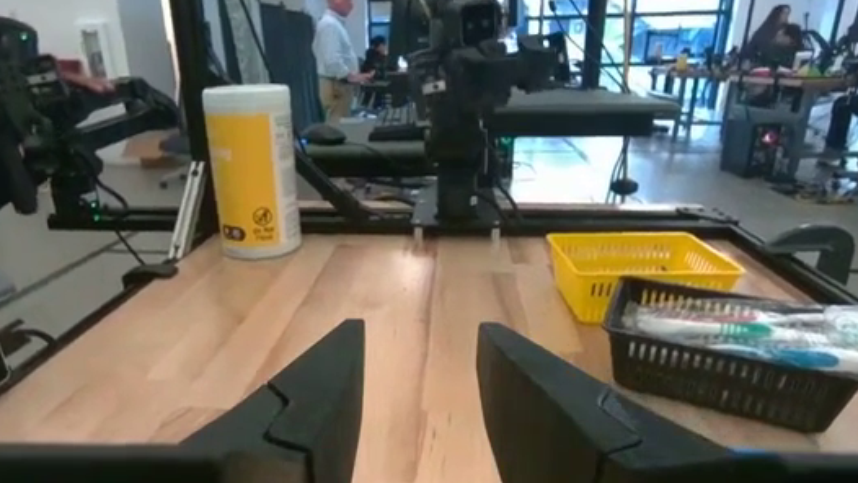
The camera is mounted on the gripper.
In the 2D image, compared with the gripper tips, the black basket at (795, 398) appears lower.
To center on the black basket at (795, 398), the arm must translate right.
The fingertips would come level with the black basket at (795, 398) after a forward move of 18.7 centimeters.
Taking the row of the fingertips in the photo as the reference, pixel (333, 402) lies below it.
